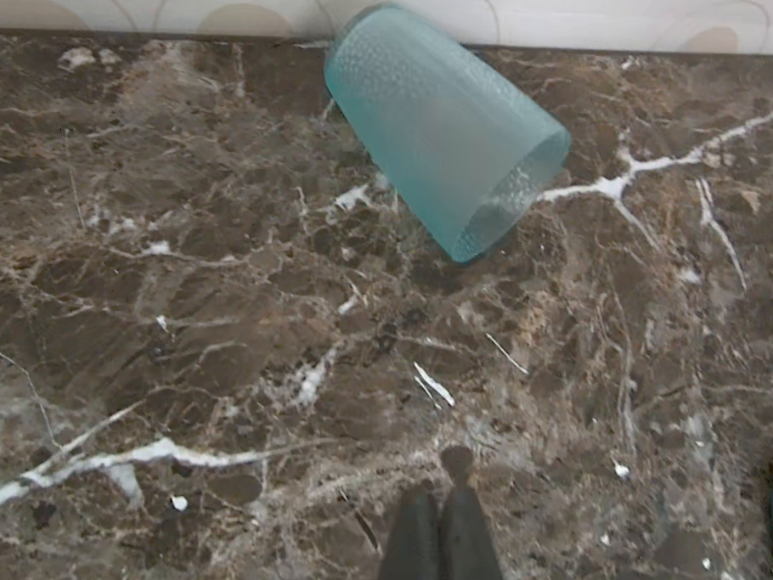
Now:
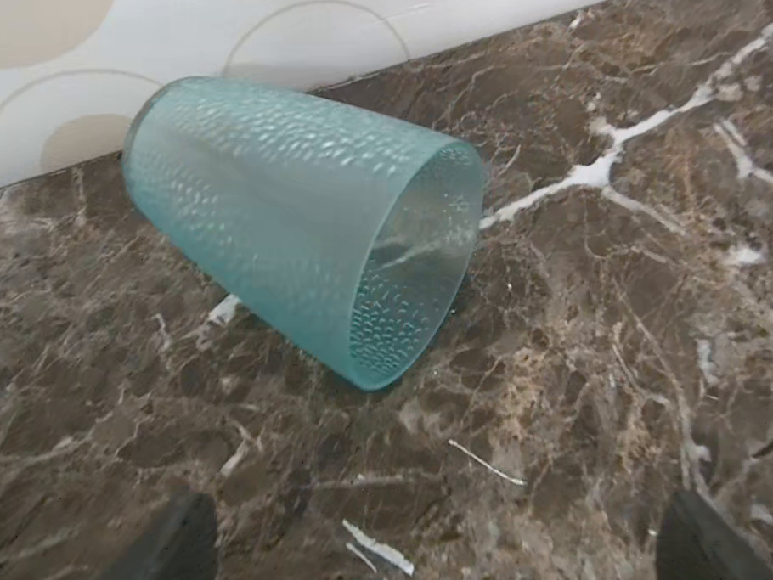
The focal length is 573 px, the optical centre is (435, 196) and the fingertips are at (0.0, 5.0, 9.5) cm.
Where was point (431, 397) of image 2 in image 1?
[480, 304]
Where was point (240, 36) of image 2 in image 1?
out of view
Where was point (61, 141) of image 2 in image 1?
[222, 16]
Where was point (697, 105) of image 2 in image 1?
[690, 162]
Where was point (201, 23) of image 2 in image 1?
out of view
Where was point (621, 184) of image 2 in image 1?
[627, 201]
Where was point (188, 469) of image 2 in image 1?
[316, 302]
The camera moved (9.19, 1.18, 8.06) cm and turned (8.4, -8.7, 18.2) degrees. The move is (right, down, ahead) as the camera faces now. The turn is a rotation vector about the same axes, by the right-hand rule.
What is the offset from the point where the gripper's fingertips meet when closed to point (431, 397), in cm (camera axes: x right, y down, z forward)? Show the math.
In image 1: (480, 304)
Lens distortion: small
With the camera's turn undone = (480, 304) rotated by (-8.4, 8.7, -18.2) degrees = (619, 362)
Shift in x = 619 − 431 = 188 px
Pixels from centre = 619 − 435 = 184 px
Depth = (focal length × move right − pixels from centre × move ahead) ÷ shift = (573 × 9.19 − 184 × 8.06) ÷ 188 = (5265.87 − 1483.04) ÷ 188 = 3782.83 ÷ 188 = 20.1 cm
Right of the camera ≈ -0.1 cm
Down from the camera ≈ 6.7 cm
From the fingertips = (right, down, depth) − fingertips = (-0.1, 6.7, 20.1) − (0.0, 5.0, 9.5) = (-0.1, 1.7, 10.6) cm
Would the fingertips close on that exact spot? no
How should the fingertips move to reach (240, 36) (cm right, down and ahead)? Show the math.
In image 1: out of view, so can't triangulate
Estimated depth ≈ 27.3 cm
Right of the camera ≈ -9.3 cm
Down from the camera ≈ -7.1 cm
From the fingertips = (right, down, depth) − fingertips = (-9.3, -7.1, 27.3) − (0.0, 5.0, 9.5) = (-9.3, -12.1, 17.8) cm
Would the fingertips close on that exact spot? no
